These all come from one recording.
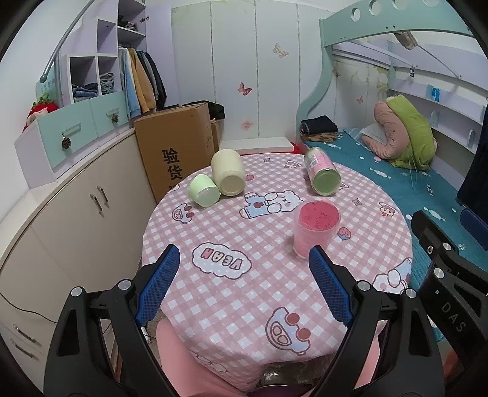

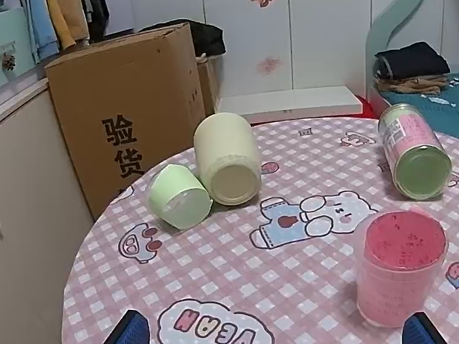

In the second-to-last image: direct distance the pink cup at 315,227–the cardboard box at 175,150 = 1055 millimeters.
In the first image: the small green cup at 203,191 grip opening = 68 millimeters.
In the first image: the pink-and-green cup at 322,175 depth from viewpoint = 371 millimeters.
